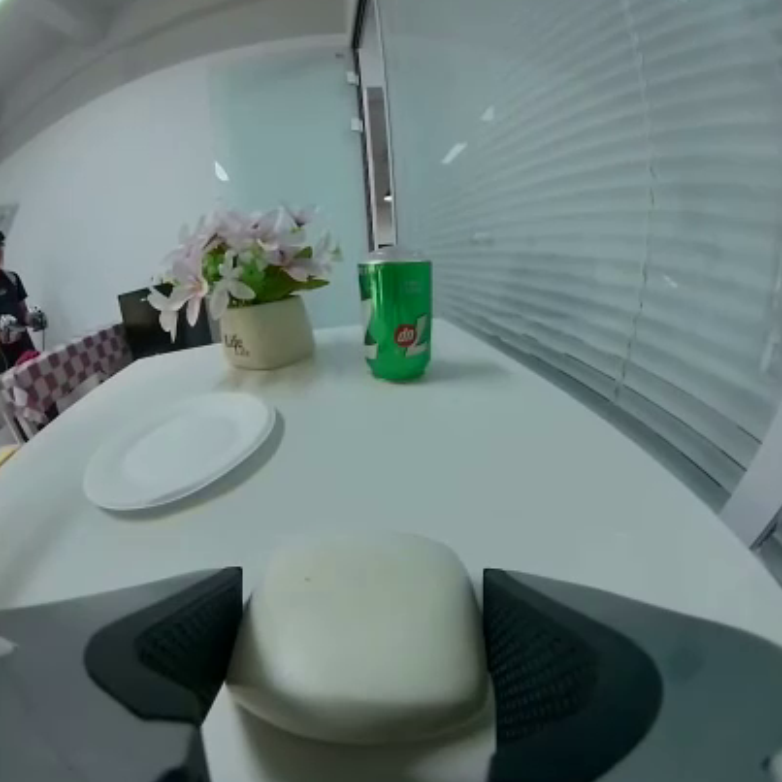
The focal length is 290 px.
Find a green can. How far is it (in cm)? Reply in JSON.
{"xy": [394, 280], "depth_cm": 22.3}
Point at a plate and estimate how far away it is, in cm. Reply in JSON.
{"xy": [175, 453], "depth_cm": 19.8}
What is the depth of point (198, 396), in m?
0.265
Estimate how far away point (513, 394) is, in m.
0.238
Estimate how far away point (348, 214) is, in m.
1.614
